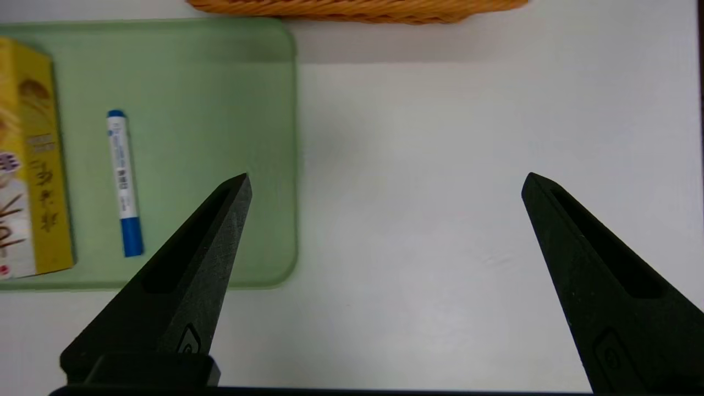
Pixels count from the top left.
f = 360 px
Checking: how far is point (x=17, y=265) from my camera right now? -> I'd say 298mm.
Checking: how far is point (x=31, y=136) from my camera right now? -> I'd say 318mm.
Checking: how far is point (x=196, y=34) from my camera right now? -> I'd say 365mm.
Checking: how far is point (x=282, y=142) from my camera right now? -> I'd say 359mm.
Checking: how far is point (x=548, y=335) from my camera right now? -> I'd say 350mm.
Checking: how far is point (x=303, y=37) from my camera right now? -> I'd say 366mm.
